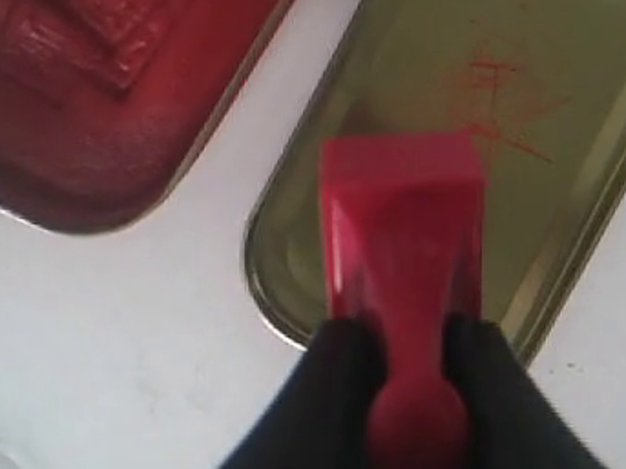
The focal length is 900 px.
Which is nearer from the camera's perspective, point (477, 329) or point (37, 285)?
point (477, 329)

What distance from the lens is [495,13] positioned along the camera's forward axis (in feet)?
0.765

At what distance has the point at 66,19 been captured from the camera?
0.725 feet

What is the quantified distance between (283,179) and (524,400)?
0.151 metres

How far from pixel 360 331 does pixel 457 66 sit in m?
0.141

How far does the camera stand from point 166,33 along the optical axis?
0.222 meters

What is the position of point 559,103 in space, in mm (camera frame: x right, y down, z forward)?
(67, -36, 239)

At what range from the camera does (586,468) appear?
0.272 ft

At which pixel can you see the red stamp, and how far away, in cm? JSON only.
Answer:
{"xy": [402, 232], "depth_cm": 11.1}

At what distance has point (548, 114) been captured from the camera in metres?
0.239

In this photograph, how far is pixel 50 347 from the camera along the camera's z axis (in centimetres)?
24.7

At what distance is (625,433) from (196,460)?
0.394ft

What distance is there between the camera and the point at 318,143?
0.237 metres

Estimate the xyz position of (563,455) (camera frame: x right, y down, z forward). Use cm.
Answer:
(2.3, 2.0, 8.5)

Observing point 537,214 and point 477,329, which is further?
point 537,214

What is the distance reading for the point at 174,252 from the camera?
0.799 feet

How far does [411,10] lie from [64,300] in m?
0.118

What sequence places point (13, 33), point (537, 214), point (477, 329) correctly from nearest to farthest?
point (477, 329) < point (13, 33) < point (537, 214)
